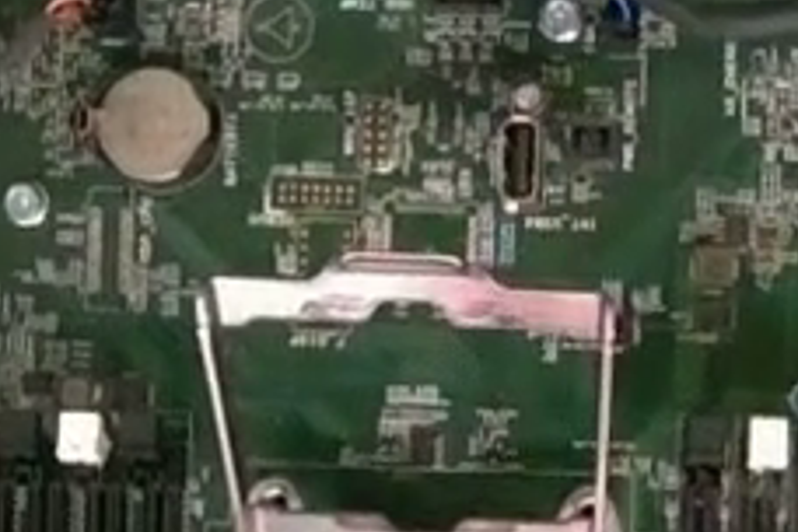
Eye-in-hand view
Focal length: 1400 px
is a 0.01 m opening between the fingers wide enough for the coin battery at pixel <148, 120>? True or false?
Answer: false
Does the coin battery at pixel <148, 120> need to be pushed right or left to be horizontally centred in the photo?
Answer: right
